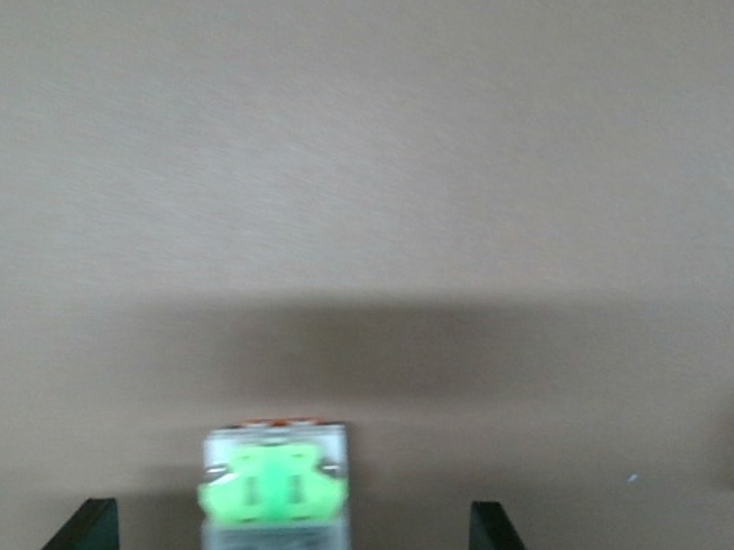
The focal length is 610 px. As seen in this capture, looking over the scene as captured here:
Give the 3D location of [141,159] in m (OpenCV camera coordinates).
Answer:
(-0.067, -0.034, 0.177)

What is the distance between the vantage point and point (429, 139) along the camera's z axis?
0.182 meters

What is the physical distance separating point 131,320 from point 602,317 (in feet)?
0.468

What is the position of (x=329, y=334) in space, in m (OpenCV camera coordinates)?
(-0.012, 0.018, 0.182)

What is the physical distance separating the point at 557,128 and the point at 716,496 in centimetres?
12.4

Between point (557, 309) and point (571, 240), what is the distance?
21 millimetres

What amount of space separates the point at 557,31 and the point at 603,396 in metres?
0.111

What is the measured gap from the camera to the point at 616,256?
18.7 cm

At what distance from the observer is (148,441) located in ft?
0.588

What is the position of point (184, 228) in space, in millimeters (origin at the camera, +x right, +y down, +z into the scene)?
(-55, -14, 178)

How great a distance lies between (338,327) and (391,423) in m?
0.033

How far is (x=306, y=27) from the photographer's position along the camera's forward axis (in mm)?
179

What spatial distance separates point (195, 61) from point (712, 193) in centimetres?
16.0

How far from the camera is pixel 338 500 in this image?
16.0 cm

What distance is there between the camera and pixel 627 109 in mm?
185

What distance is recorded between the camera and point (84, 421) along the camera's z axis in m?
0.178

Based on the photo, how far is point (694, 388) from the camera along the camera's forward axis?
0.623ft

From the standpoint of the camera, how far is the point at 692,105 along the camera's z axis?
7.35 inches
